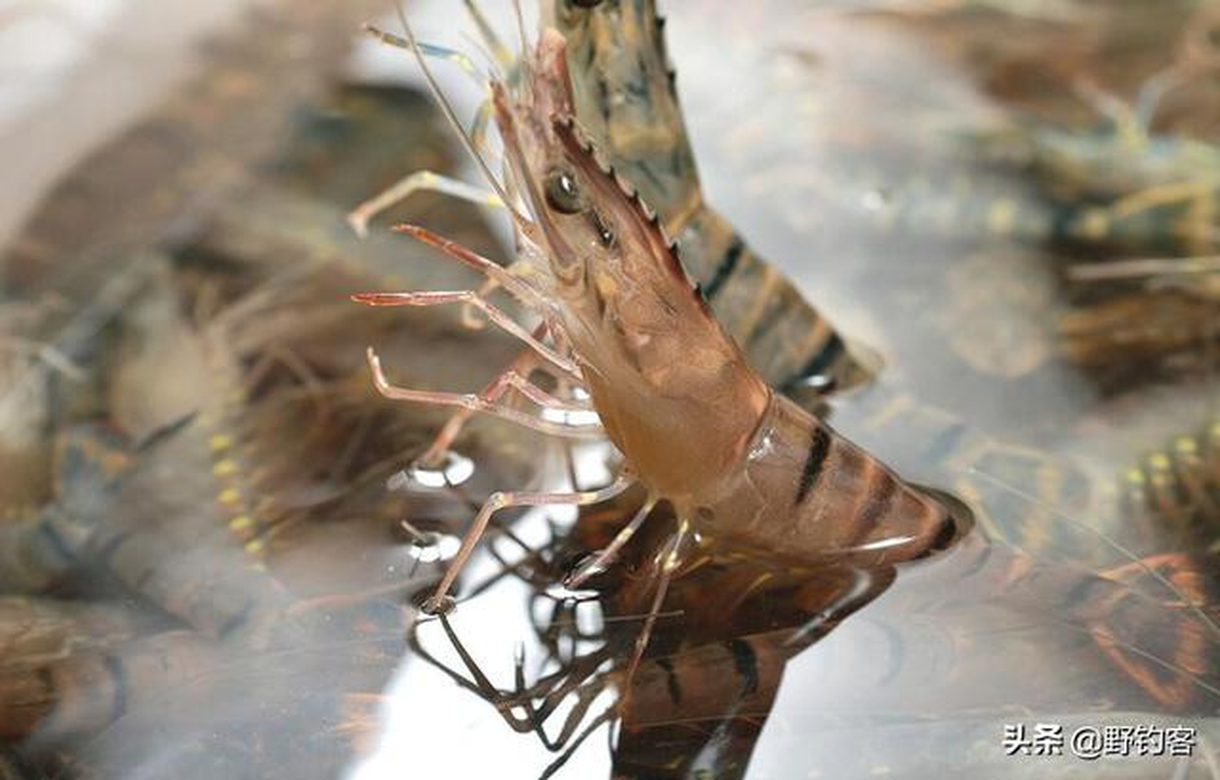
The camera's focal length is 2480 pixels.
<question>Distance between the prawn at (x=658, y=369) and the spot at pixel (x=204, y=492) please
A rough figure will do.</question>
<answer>Approximately 4 in</answer>
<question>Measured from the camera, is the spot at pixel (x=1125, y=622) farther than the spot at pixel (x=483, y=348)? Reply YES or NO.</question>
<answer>NO</answer>
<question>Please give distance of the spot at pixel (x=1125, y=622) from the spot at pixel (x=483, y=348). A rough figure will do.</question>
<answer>Approximately 5 in</answer>
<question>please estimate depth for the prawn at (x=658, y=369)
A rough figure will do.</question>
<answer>Approximately 15 in</answer>
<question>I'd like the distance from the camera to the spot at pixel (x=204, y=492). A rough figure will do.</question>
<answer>Approximately 17 in</answer>
